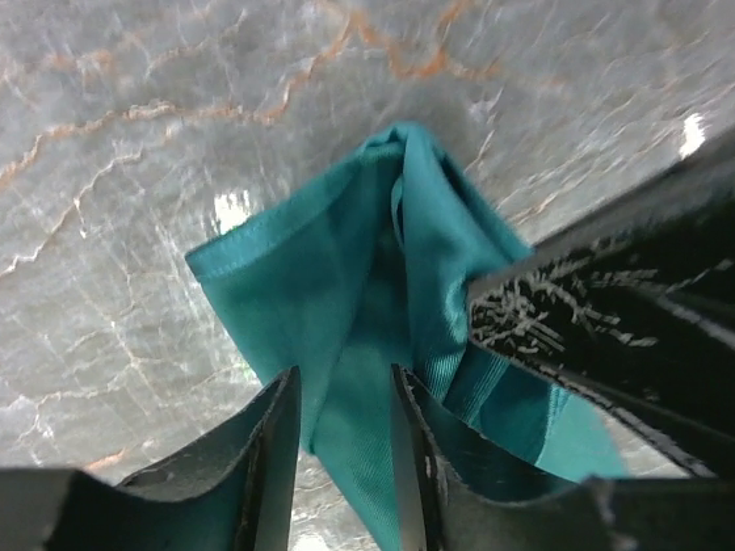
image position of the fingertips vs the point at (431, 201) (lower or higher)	lower
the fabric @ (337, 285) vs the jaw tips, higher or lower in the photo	higher
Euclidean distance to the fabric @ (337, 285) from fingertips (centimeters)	2.8
